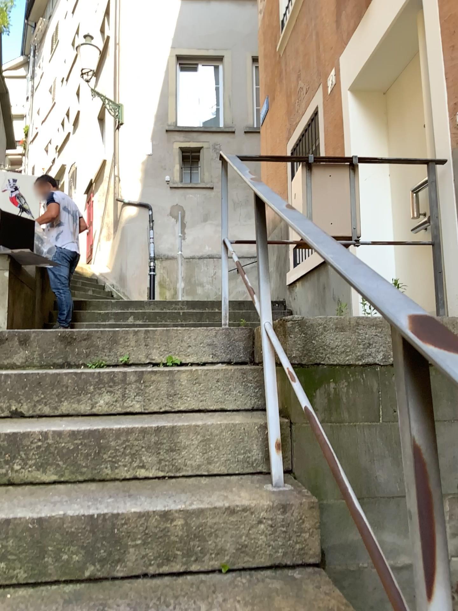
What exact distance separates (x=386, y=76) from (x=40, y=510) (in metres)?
3.97

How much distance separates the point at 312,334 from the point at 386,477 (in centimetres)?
52

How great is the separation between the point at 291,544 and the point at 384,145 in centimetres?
354

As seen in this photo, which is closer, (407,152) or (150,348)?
(150,348)

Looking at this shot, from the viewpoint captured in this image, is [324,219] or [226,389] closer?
[226,389]

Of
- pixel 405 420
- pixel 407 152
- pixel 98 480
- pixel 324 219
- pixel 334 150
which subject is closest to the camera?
pixel 405 420

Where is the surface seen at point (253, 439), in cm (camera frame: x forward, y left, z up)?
(168, -8, -45)

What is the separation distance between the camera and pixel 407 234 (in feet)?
12.1

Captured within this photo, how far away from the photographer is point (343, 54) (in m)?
4.12

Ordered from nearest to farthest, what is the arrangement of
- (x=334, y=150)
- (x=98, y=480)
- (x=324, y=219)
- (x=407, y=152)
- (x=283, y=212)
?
(x=283, y=212) → (x=98, y=480) → (x=324, y=219) → (x=407, y=152) → (x=334, y=150)

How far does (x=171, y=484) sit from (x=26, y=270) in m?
3.11

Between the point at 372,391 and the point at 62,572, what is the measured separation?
1068mm

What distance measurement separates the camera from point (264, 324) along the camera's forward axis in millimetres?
1513

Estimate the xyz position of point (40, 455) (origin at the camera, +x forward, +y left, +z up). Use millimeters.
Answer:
(1588, 591, -474)

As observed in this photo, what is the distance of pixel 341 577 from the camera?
5.49 ft

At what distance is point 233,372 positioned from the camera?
2.06m

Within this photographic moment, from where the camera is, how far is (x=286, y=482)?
1535 millimetres

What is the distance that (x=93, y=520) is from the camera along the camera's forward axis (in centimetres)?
128

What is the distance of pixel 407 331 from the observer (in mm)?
600

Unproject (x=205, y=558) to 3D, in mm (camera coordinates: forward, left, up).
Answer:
(1317, 64, -659)

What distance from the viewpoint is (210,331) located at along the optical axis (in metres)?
2.40

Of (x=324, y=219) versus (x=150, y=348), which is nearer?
(x=150, y=348)

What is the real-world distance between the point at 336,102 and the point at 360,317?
3.03m
